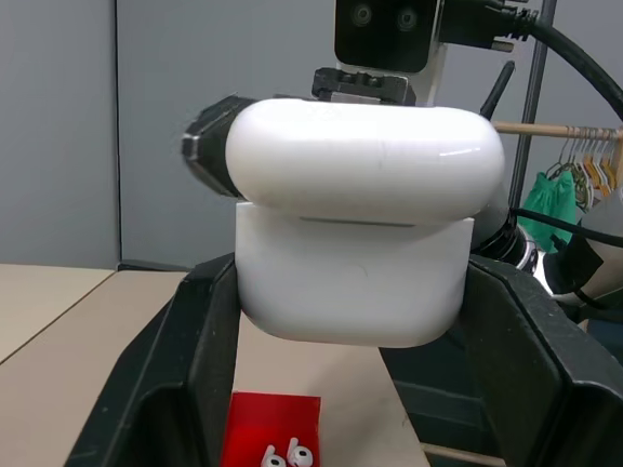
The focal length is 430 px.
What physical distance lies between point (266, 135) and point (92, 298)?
0.64 meters

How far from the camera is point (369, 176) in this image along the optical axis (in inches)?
2.89

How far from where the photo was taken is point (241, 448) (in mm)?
326

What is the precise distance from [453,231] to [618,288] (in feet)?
0.89

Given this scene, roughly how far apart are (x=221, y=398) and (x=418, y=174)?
52 millimetres

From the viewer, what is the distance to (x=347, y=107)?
7.6 centimetres

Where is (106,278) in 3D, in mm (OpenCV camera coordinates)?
(-342, 75, 700)

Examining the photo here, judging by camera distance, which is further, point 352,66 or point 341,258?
point 352,66

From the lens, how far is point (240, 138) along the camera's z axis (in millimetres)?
75

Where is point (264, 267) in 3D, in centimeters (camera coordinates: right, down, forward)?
(-1.0, 0.7, 8.9)

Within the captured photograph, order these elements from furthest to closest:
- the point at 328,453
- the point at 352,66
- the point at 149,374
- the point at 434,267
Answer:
1. the point at 328,453
2. the point at 352,66
3. the point at 434,267
4. the point at 149,374

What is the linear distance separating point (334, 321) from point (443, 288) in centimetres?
2.3

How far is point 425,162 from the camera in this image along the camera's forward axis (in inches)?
2.82

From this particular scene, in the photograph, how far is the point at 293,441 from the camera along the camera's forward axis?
32.7 centimetres

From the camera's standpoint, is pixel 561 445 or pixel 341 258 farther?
pixel 341 258

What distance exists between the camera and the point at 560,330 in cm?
6.5

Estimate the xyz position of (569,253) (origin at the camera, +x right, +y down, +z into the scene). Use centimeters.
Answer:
(18.9, 1.5, 30.8)

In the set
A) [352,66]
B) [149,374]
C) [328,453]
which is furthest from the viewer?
[328,453]

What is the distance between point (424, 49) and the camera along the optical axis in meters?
0.17

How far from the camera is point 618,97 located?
15.6 centimetres

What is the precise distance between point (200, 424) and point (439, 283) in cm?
5.2

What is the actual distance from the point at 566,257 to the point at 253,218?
0.980 feet

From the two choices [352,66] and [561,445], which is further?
[352,66]
